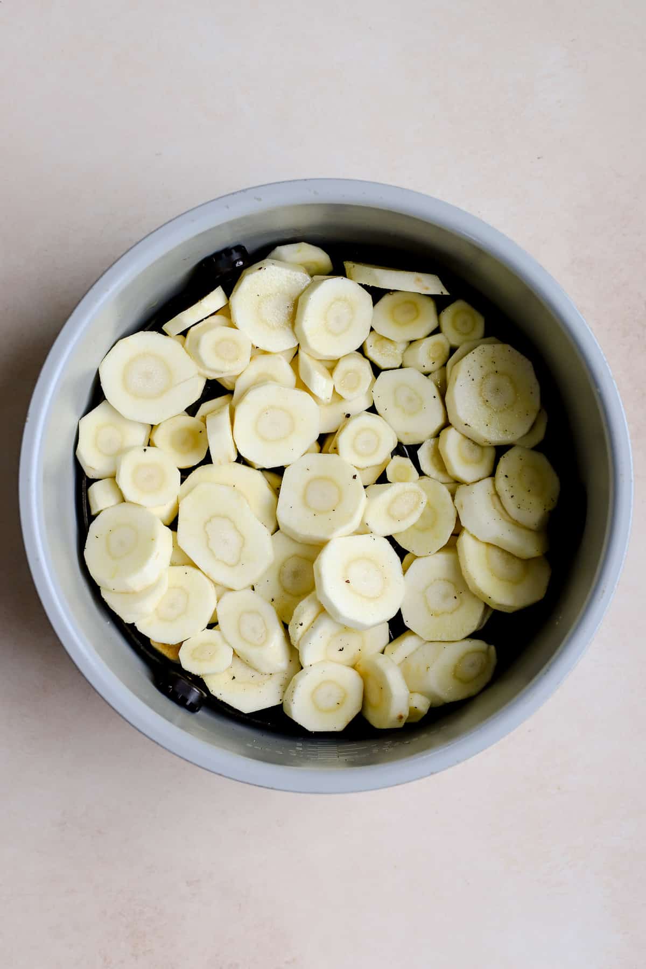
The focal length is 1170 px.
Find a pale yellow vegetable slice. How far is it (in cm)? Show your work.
Pixel: (149, 378)
Opposite edges: (99, 365), (202, 390)
Apparent span = sqrt((202 - 99)**2 + (390 - 365)**2) = 106 px
Real span ~ 4.1 cm
Depth = focal length * real span / apparent span = 1170 * 4.1 / 106 = 45.3 cm
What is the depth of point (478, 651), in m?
0.471
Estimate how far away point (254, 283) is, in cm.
45.4
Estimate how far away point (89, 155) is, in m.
0.503
